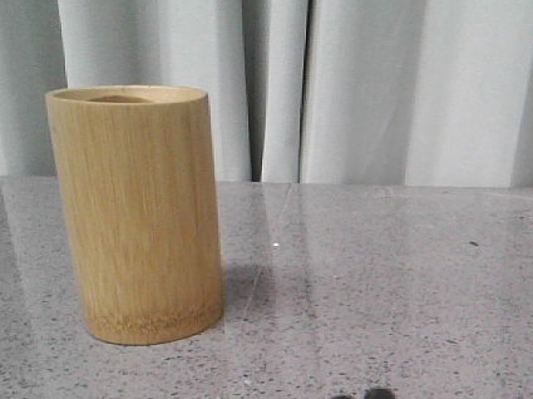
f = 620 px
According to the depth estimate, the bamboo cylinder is 30.9 cm from the camera.
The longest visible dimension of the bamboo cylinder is 15.0 cm.
